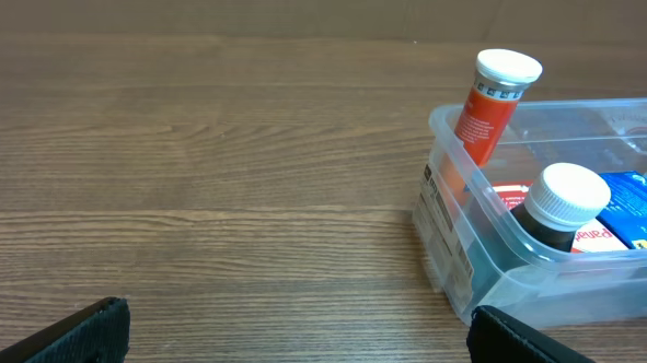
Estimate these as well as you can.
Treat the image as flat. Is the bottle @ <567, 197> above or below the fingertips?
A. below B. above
B.
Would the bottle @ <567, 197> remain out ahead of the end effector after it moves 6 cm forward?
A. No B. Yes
B.
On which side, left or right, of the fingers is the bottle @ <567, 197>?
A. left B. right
B.
